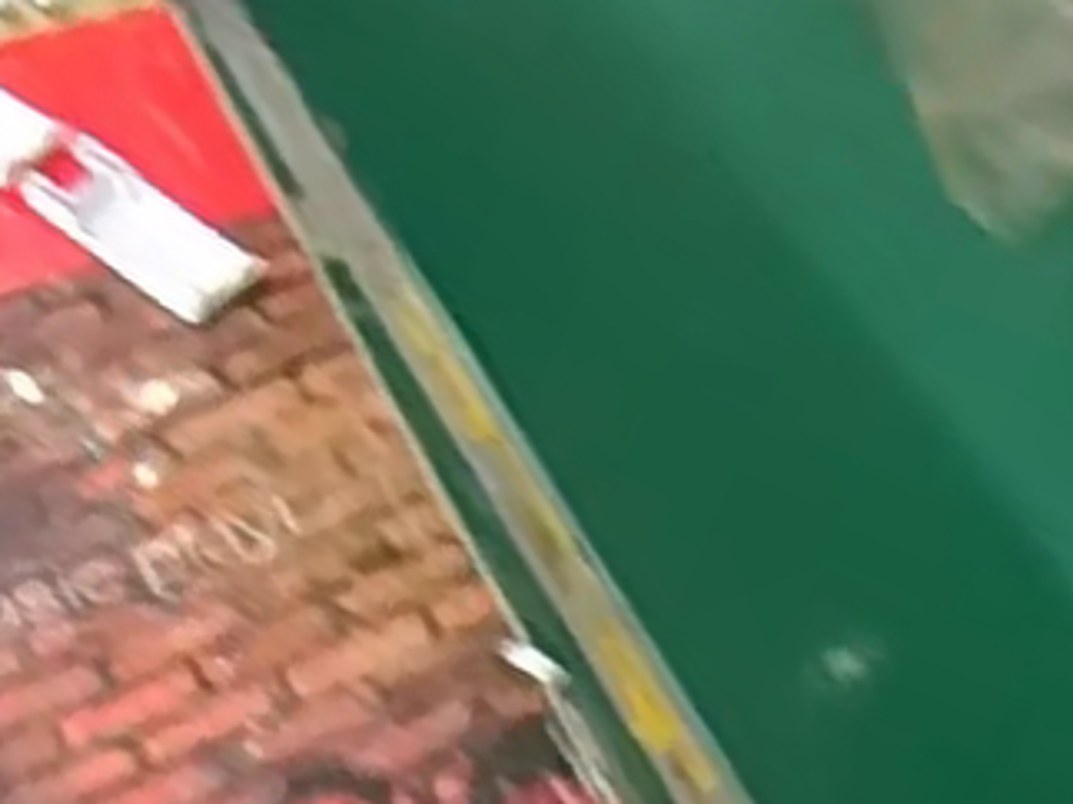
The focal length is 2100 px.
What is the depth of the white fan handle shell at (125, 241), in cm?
85.6
